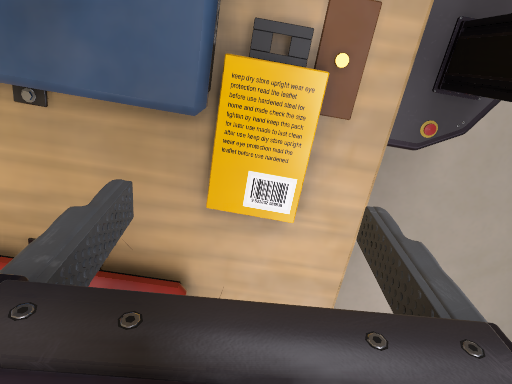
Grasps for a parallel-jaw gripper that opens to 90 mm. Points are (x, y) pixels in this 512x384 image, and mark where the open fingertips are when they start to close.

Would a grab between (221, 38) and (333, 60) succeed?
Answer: No

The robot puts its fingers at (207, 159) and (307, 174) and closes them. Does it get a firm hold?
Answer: Yes

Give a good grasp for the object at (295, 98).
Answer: [[213, 116], [317, 135]]

